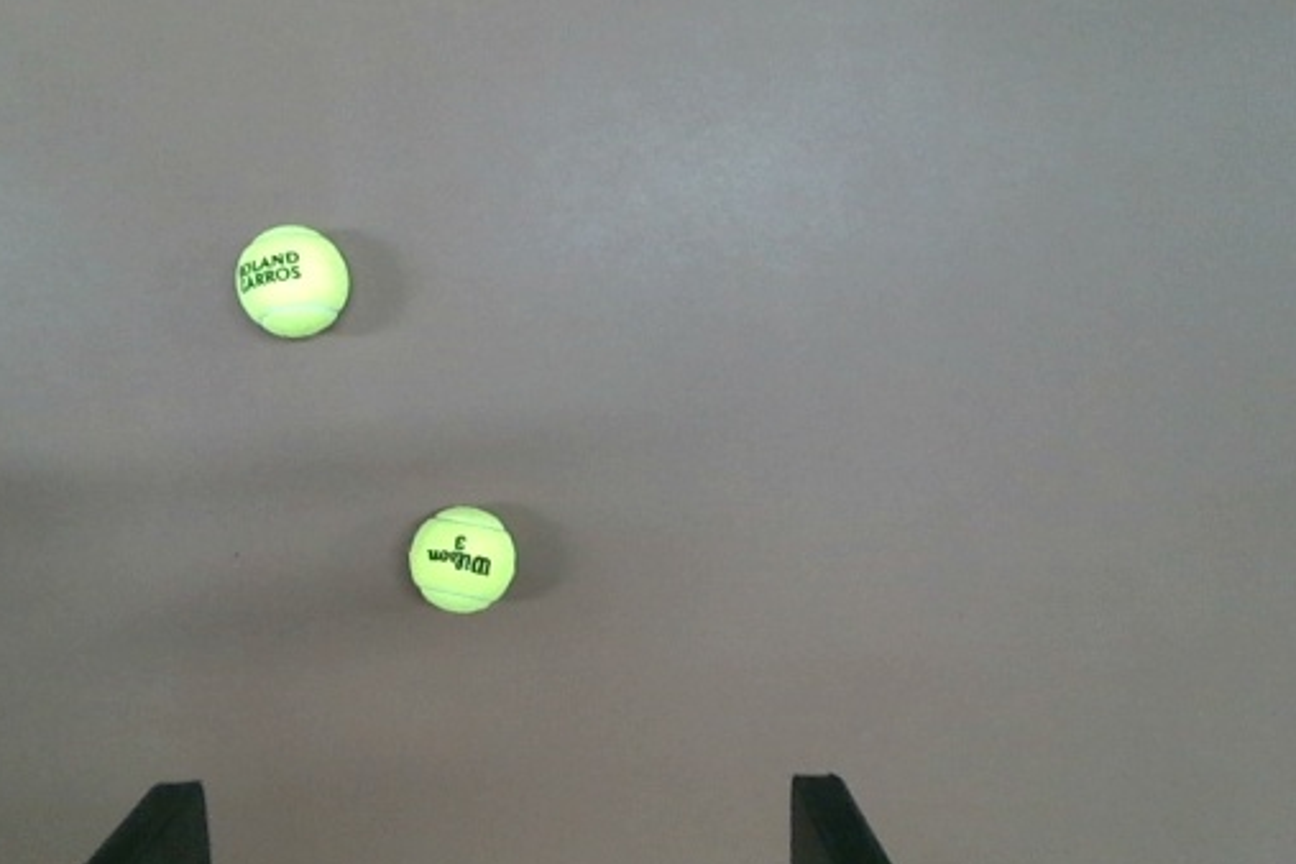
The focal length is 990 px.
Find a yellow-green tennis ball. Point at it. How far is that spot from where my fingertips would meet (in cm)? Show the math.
Where the fingertips would meet: at (500, 793), depth ≈ 16.4 cm
Yellow-green tennis ball: at (290, 274), depth ≈ 59.0 cm
Ahead = object depth − fingertip depth = 59.0 − 16.4 = 42.6 cm
Right of the fingertips ≈ -15.4 cm
Down from the fingertips ≈ -15.5 cm
Total distance = √(ahead² + right² + down²) = √(42.6² + (-15.4)² + (-15.5)²) = 47.9 cm
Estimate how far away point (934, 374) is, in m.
0.66
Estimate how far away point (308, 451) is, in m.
0.67
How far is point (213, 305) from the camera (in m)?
0.66
